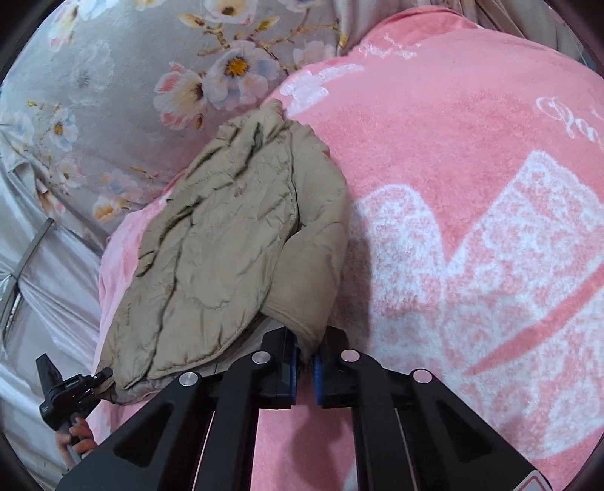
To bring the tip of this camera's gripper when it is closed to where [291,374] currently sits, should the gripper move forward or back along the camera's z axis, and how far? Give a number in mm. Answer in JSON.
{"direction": "back", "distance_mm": 55}

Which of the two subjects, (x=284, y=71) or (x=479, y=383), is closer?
(x=479, y=383)

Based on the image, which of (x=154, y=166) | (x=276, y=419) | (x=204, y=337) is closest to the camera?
(x=276, y=419)

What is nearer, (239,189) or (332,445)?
(332,445)

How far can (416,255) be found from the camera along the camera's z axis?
0.125m

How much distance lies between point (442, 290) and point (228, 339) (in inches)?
5.20

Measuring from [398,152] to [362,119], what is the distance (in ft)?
0.344

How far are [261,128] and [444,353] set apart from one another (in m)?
0.375

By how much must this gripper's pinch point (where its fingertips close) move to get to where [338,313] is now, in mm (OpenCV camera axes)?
(20, 0, 7)

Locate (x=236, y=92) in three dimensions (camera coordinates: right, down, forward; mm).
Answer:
(-196, -466, 545)

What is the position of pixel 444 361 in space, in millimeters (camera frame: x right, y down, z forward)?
(66, 50, 85)

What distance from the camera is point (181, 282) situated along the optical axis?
0.742 feet

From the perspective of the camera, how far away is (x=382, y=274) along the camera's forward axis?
0.133 m

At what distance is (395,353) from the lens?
102mm

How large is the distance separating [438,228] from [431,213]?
1.3 centimetres

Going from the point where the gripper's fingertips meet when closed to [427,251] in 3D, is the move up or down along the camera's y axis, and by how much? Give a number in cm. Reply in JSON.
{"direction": "up", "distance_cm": 3.7}

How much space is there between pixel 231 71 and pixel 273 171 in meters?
0.515

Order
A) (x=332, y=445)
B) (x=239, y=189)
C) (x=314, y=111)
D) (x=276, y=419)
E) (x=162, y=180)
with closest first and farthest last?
(x=332, y=445) < (x=276, y=419) < (x=239, y=189) < (x=314, y=111) < (x=162, y=180)

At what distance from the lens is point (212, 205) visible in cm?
29.7

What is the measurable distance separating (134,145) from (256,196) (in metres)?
0.662

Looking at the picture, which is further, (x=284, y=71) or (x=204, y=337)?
(x=284, y=71)

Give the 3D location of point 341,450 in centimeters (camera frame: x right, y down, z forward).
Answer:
(1.9, 10.1, 8.7)

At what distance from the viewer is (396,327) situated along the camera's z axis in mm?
110

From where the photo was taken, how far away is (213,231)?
241mm

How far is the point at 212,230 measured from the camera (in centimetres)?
24.8

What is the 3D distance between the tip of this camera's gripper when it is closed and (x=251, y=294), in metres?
0.041

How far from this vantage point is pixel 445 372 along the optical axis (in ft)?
0.270
